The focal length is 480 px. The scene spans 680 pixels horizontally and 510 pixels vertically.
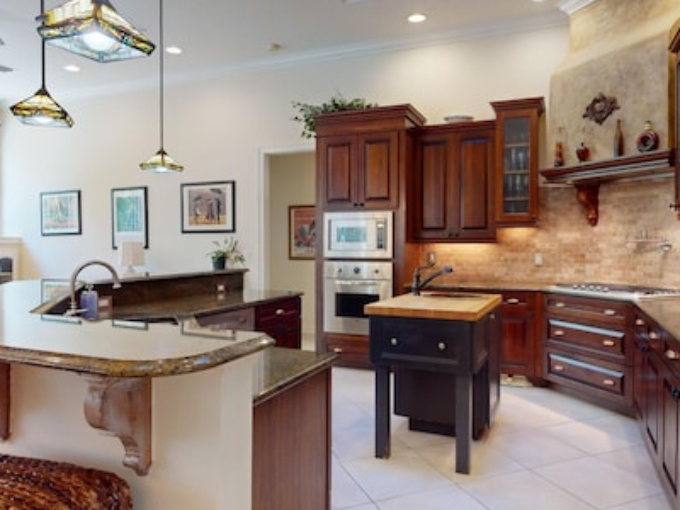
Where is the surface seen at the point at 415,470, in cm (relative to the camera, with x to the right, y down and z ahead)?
(44, 124, 279)

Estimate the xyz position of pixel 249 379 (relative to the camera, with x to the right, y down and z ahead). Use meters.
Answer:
(-0.23, 0.32, 1.24)

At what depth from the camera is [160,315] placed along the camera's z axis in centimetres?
316

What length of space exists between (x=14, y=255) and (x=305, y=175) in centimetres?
474

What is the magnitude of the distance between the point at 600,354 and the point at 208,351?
3.49 meters

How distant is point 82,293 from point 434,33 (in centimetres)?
428

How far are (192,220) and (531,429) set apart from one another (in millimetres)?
4869

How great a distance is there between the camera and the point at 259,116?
6.09m

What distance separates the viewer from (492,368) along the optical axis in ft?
10.9

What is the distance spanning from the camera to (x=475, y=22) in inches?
191

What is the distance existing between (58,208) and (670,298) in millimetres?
7833

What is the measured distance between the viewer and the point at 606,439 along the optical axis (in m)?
3.20

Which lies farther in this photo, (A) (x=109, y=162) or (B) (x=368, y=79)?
(A) (x=109, y=162)

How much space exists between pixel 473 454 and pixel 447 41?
414cm

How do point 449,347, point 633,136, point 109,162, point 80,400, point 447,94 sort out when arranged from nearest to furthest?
1. point 80,400
2. point 449,347
3. point 633,136
4. point 447,94
5. point 109,162

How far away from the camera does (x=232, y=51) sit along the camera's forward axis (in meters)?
5.75

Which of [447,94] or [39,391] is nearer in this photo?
[39,391]

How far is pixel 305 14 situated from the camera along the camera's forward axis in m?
4.79

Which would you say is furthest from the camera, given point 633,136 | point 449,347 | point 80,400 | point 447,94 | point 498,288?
point 447,94

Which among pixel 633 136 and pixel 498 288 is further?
pixel 498 288

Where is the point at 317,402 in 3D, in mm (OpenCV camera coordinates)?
(-78, 515, 1704)

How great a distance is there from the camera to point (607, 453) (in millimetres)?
2984

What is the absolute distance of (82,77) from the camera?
671 cm
